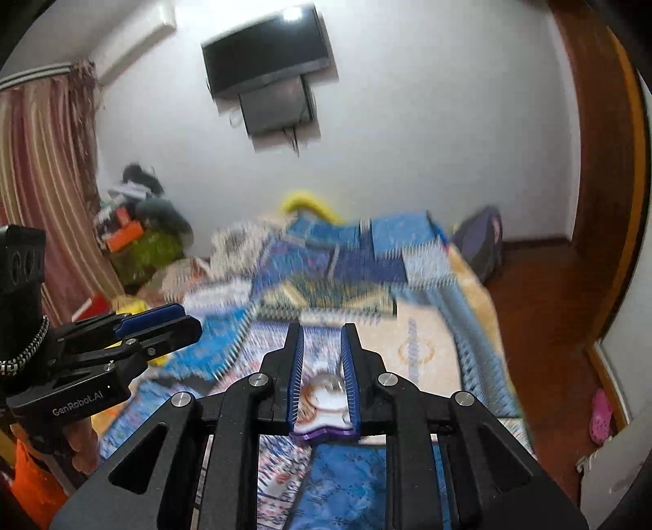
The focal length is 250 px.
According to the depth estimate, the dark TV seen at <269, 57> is 1008 mm from the camera.
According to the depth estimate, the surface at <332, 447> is 226 mm from the camera.
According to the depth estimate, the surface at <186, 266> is 1147 mm from the camera.
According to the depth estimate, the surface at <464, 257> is 1234 mm from the camera.
